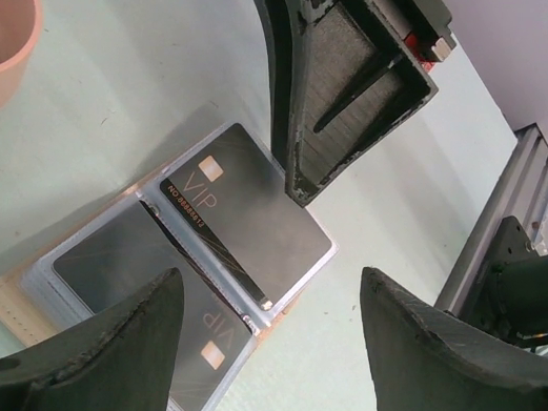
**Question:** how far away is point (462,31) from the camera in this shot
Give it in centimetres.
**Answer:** Roughly 60.0 cm.

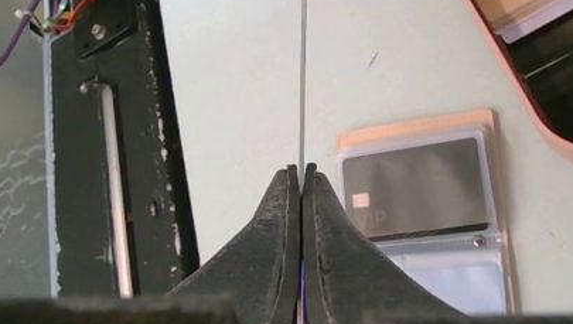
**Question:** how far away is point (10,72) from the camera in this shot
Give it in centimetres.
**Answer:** Roughly 63.6 cm.

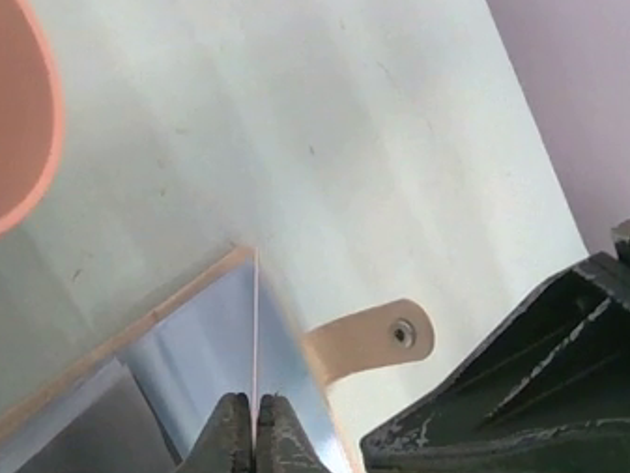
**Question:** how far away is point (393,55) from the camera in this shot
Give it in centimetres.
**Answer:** Roughly 43.2 cm.

